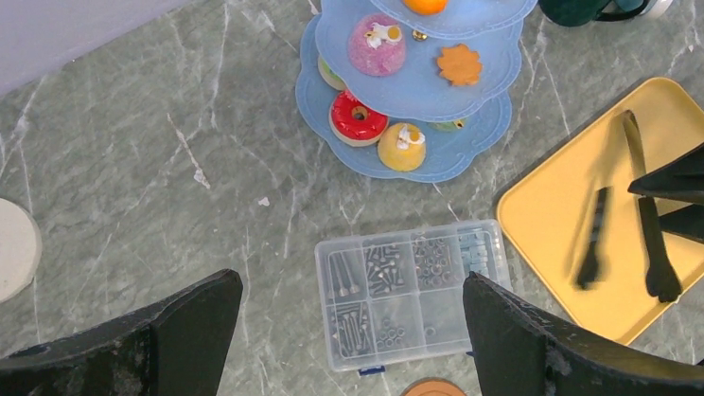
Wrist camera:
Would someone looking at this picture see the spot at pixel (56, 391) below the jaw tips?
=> Yes.
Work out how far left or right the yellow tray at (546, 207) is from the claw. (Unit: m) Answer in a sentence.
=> The lateral move that lines the hand up with the yellow tray at (546, 207) is 0.221 m right.
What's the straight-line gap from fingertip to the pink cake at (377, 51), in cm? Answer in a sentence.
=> Measured from the fingertips, the pink cake at (377, 51) is 28.1 cm away.
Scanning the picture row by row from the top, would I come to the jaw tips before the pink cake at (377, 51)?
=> No.
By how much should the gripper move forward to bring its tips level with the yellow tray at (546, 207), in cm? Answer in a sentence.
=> The approach depth from the fingertips to the yellow tray at (546, 207) is about 25.2 cm.
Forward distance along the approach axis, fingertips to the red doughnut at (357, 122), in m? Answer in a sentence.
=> Counting only the direction the gripper points, the red doughnut at (357, 122) is ahead of the jaw tips by 0.303 m.
